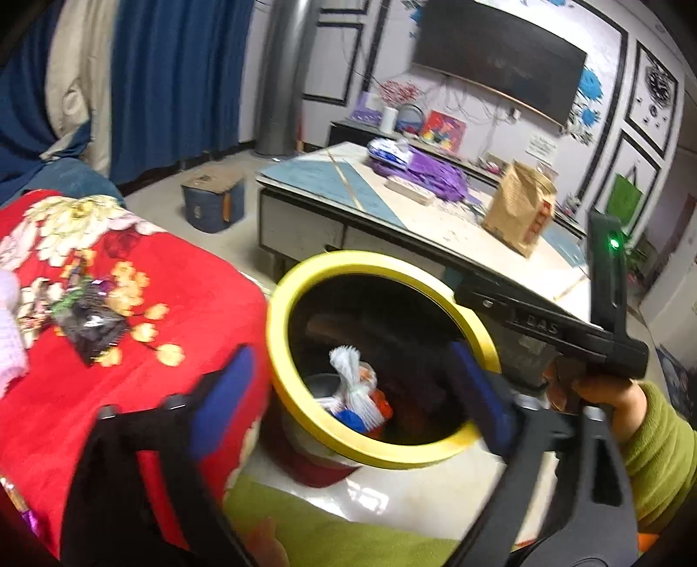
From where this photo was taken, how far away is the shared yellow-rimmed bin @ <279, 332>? 227 millimeters
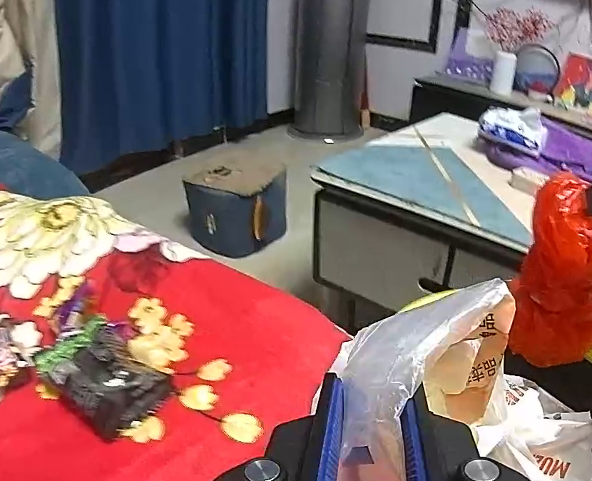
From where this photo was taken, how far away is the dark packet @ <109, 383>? 187 millimeters
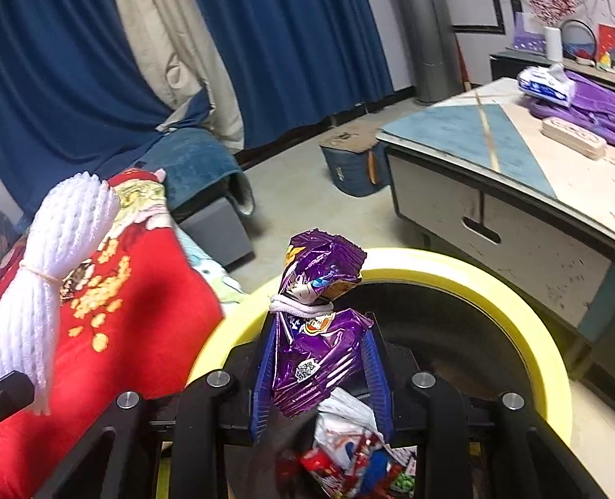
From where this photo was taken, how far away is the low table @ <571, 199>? 335 millimeters
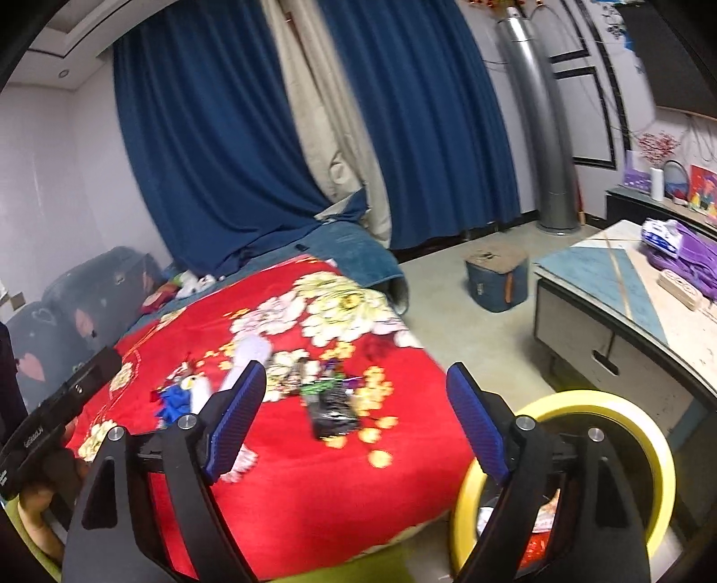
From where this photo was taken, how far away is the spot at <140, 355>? 520 millimeters
